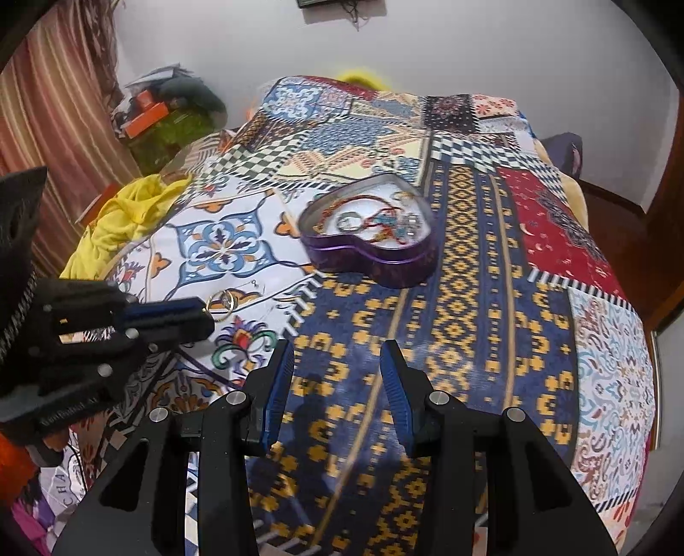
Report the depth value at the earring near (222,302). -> 19.0 cm
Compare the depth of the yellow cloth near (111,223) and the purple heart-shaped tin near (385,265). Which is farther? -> the yellow cloth
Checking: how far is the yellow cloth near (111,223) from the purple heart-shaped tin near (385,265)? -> 67.0 cm
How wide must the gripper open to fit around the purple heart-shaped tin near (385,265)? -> 9.4 cm
